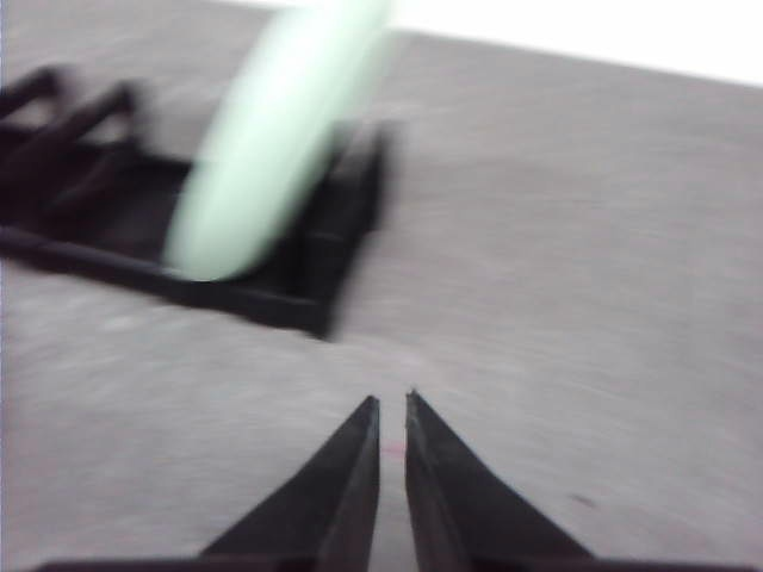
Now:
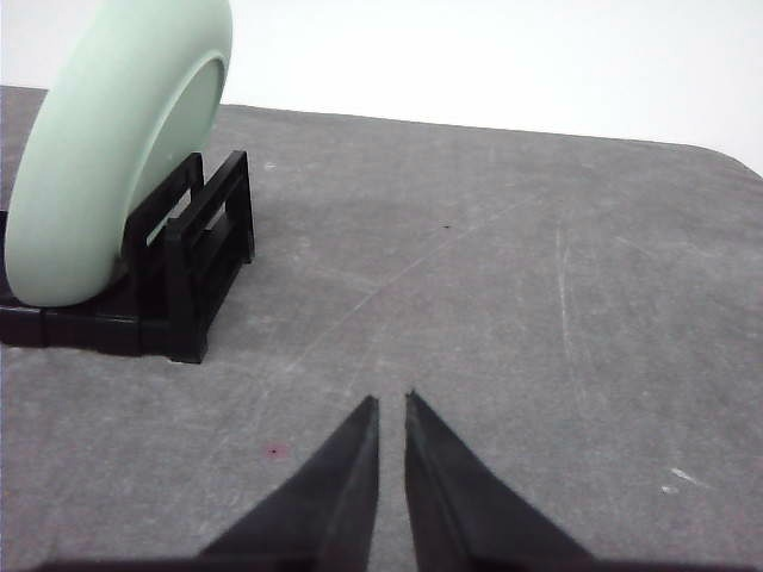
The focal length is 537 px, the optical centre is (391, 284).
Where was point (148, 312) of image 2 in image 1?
[287, 290]
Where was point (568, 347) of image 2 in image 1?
[701, 368]
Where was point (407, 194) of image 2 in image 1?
[542, 153]
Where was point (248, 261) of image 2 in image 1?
[379, 229]
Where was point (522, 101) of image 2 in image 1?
[693, 35]
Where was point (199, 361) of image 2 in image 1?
[329, 339]
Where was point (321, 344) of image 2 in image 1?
[441, 334]
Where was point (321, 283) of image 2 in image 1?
[445, 260]
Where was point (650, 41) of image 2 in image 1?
out of view
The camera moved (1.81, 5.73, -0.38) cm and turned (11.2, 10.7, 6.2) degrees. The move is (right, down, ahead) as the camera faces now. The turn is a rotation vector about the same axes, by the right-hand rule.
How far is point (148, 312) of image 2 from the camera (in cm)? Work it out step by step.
Match in image 1: (287, 290)
Lens distortion: small
Without the rotation = (287, 290) rotated by (-11.2, -10.7, -6.2) degrees = (181, 418)
Disparity in y = 418 − 312 = 106 px
Pixels from centre = 418 − 284 = 134 px
Depth = (focal length × move down − pixels from centre × move ahead) / disparity = (537 × 5.73 − 134 × (-0.38)) / 106 = (3077.01 − (-50.92)) / 106 = 3127.93 / 106 = 29.5 cm
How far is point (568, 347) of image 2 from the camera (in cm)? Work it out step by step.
Match in image 1: (701, 368)
Lens distortion: small
Without the rotation = (701, 368) rotated by (-11.2, -10.7, -6.2) degrees = (601, 440)
Disparity in y = 440 − 347 = 93 px
Pixels from centre = 440 − 284 = 156 px
Depth = (focal length × move down − pixels from centre × move ahead) / disparity = (537 × 5.73 − 156 × (-0.38)) / 93 = (3077.01 − (-59.28)) / 93 = 3136.29 / 93 = 33.7 cm
